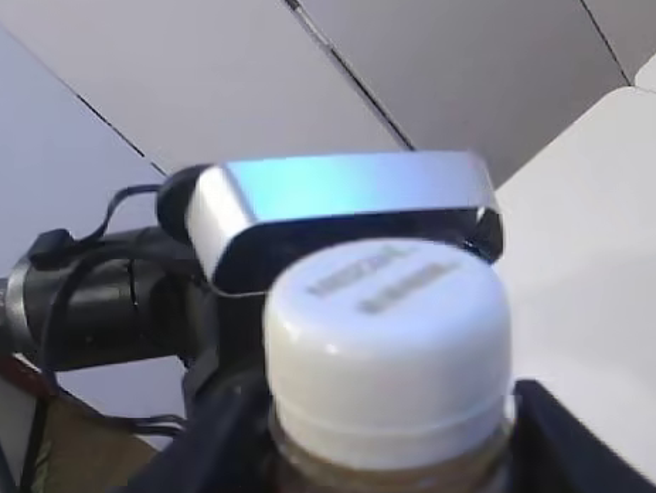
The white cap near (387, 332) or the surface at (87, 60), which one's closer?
The white cap near (387, 332) is nearer the lens.
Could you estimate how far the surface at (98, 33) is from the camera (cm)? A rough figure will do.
Looks like 124 cm.
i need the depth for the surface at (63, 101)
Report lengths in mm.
It's about 1289 mm away.
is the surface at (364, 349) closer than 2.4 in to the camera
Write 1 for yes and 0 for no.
0
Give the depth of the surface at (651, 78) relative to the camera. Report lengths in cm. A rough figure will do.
81 cm.
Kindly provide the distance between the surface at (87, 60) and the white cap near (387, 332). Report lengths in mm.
Estimated: 1292 mm.
